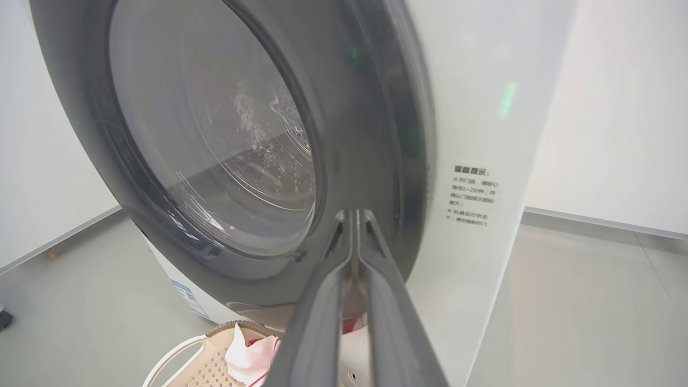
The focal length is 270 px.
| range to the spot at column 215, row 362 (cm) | 44.9 |
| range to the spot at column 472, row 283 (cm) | 22.1 |
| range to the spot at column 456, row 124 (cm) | 16.8 |
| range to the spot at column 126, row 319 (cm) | 64.1 |
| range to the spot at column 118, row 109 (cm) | 31.5 |
